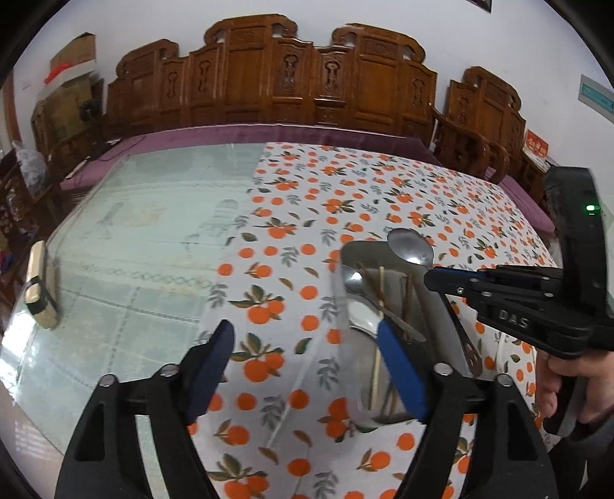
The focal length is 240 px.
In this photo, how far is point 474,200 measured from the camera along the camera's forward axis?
1.704ft

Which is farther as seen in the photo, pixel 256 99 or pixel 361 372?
pixel 256 99

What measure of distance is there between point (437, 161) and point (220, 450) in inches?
49.52

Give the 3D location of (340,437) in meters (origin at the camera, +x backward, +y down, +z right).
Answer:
(-0.184, 0.173, 0.033)

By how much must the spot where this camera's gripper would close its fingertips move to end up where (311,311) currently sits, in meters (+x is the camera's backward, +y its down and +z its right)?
(-0.148, 0.026, 0.006)

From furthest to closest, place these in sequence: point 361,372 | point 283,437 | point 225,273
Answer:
point 225,273 → point 361,372 → point 283,437

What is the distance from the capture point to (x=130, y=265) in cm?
30.7

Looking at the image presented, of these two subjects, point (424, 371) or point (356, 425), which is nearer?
point (424, 371)

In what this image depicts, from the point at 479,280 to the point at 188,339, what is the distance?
0.299 metres

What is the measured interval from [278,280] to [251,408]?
0.163 m

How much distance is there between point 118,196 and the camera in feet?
1.411

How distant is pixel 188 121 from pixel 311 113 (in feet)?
2.334

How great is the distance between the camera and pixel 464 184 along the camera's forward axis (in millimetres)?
578

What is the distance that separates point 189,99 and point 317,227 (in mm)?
1280

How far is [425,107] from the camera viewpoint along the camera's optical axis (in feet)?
3.282

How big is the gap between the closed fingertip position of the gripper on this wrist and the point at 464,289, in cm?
12.2

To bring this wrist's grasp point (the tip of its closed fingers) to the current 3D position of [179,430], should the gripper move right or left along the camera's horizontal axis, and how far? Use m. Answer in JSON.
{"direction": "left", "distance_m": 0.034}

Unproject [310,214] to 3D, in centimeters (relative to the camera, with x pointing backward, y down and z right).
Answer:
(-40.1, -8.1, 0.6)

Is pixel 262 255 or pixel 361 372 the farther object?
pixel 262 255

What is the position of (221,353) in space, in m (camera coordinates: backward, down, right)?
(-0.095, 0.041, -0.038)

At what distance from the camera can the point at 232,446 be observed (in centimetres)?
16.8

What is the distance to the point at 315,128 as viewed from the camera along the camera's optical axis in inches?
41.32

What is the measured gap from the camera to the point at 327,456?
0.169 meters

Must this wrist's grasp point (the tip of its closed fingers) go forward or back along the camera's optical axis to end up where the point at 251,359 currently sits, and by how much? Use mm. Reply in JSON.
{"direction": "forward", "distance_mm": 103}

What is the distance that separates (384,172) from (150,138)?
1.275m

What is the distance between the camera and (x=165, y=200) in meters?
0.418

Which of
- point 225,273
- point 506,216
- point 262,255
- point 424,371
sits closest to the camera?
point 424,371
